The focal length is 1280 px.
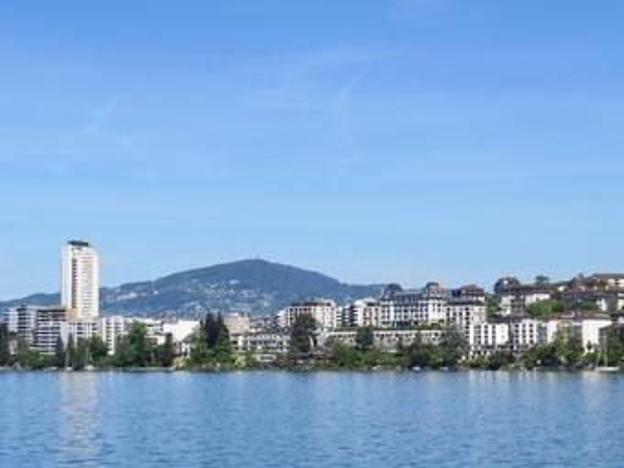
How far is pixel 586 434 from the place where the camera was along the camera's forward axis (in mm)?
70604

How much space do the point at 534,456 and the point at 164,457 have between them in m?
16.0

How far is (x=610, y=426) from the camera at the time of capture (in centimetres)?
7745

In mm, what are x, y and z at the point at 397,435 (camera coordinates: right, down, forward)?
(4541, 10766, 68832)

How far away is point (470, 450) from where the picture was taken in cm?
5872

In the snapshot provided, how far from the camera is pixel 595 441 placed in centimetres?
6463

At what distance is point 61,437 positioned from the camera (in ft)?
227

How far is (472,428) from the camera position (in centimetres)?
7598

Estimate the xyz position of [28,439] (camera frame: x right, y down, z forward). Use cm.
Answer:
(-1499, 1087, 6770)

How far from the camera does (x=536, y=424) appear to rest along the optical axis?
79977 millimetres

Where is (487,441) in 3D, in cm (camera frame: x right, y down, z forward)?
(874, 1035, 6455)

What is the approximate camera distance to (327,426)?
7783 centimetres

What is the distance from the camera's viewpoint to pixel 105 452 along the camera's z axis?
2311 inches
